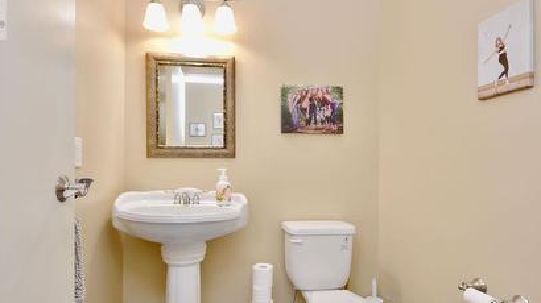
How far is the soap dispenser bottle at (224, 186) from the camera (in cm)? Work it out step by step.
Edges: (224, 168), (222, 203)
Real span ≈ 19.1 cm
Span in pixels = sqrt((224 - 222)^2 + (203 - 168)^2) = 35 px
Focal length ≈ 300 px
Depth = focal length * real span / span in pixels = 300 * 19.1 / 35 = 163.7 cm
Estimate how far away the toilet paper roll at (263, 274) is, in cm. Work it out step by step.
Edges: (262, 262), (262, 288)
Real span ≈ 14.1 cm
Span in pixels = 288 - 262 = 26 px
Depth = focal length * real span / span in pixels = 300 * 14.1 / 26 = 162.7 cm
